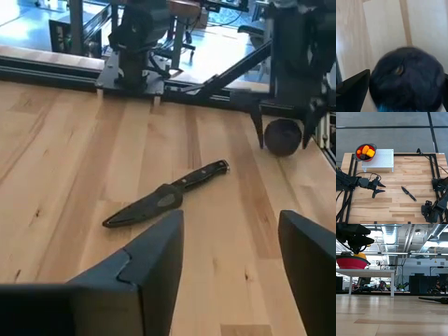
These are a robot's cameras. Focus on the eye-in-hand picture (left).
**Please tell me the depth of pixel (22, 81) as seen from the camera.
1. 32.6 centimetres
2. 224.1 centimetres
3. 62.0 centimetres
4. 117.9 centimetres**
3

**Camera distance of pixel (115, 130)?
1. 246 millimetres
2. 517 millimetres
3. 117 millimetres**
2

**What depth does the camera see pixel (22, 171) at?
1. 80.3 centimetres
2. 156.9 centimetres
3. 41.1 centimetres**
3

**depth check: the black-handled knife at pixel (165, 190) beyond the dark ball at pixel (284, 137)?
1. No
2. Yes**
1

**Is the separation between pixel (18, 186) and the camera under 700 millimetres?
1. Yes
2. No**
1

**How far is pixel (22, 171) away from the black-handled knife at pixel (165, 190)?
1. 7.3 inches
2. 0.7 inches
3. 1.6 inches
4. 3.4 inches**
1

